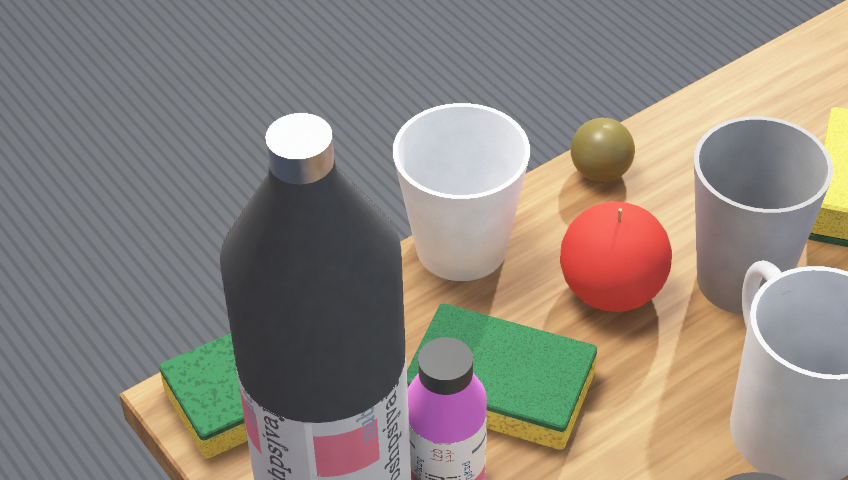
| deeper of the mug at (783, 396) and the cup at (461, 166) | the cup |
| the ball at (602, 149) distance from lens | 114.3 centimeters |
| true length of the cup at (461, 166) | 11.4 centimeters |
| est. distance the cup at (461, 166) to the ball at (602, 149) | 9.8 centimeters |
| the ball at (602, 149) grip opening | 4.3 centimeters |
